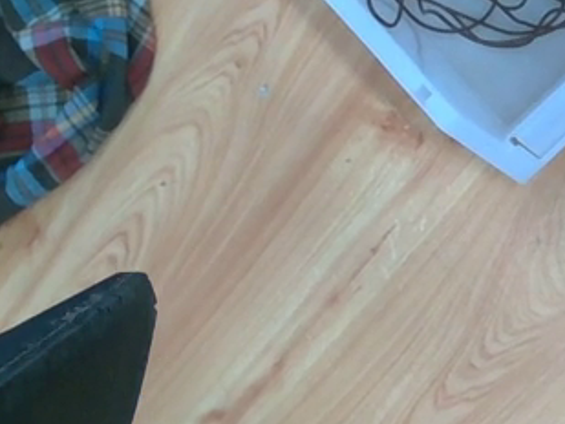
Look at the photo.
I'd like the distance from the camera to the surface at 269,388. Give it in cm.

47.3cm.

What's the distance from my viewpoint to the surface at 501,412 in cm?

41.6cm.

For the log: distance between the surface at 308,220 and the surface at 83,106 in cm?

14.5cm.

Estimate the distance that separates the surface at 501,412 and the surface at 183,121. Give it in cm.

24.3cm.

